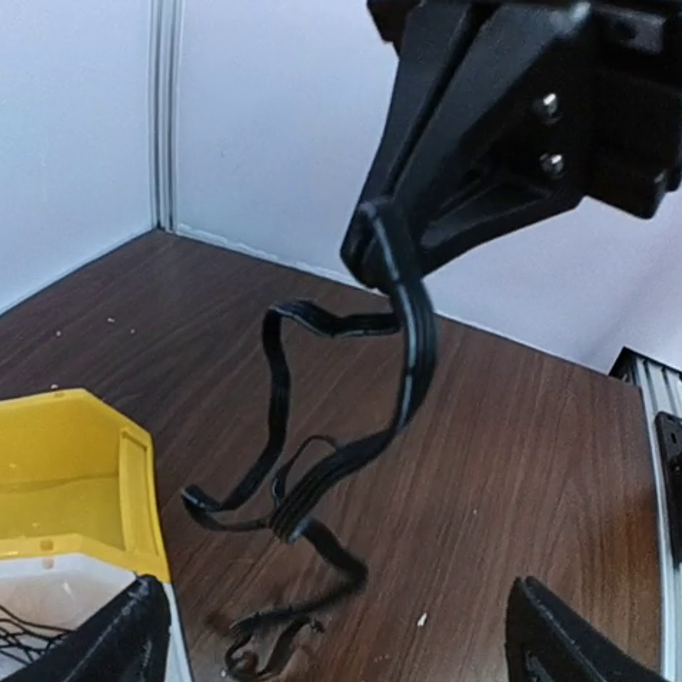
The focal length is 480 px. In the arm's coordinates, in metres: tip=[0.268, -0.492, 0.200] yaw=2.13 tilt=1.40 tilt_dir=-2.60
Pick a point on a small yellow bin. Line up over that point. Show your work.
Small yellow bin: at (36, 475)
Spot straight below the gripper: below the image
Offset right in the image ~ -0.200 m
Offset up in the image ~ 0.149 m
Image right, in the arm's axes = (cos(yaw), sin(yaw)) = (cos(2.13), sin(2.13)) = (-0.531, 0.848)
Image up, in the arm's axes = (-sin(yaw), cos(yaw)) = (-0.848, -0.531)
Move = offset right * image right + offset up * image up = -0.200 * (-0.531, 0.848) + 0.149 * (-0.848, -0.531) = (-0.020, -0.249) m
Goal = tip + move = (0.268, -0.492) + (-0.020, -0.249) = (0.248, -0.741) m
Length of the move = sqrt((-0.020)**2 + (-0.249)**2) = 0.250 m
Lined up already (within 0.02 m)? 0.250 >= 0.02, so no
